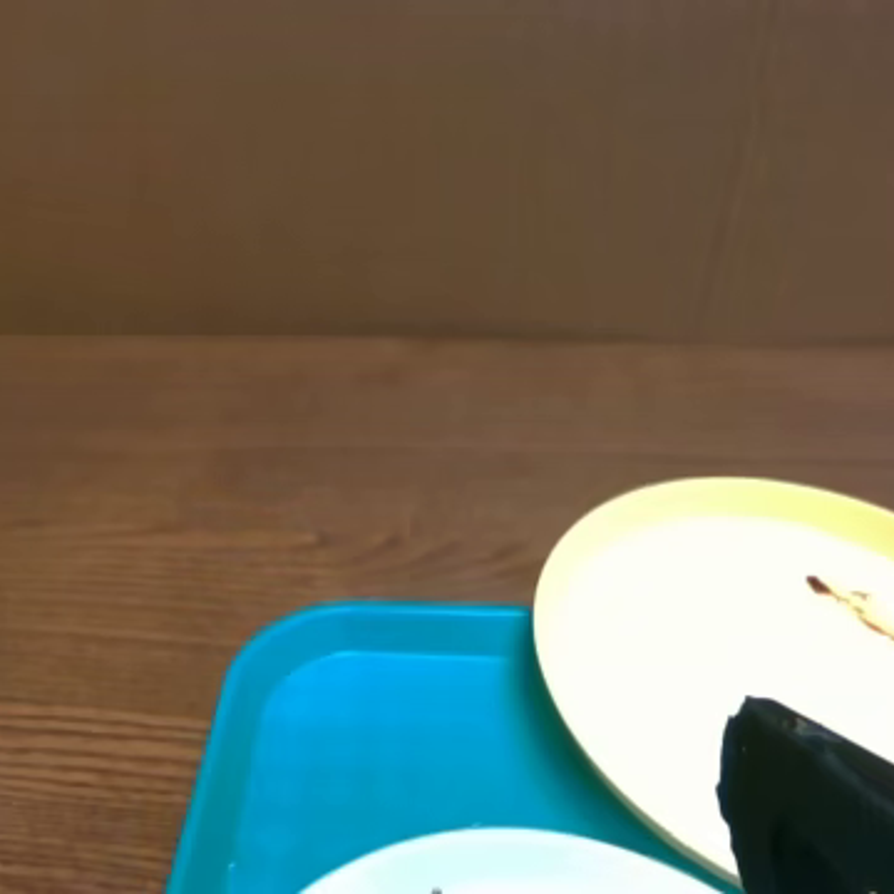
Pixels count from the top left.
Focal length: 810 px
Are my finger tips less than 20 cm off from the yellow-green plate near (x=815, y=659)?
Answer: no
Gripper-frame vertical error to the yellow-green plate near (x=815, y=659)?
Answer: 12.8 cm down
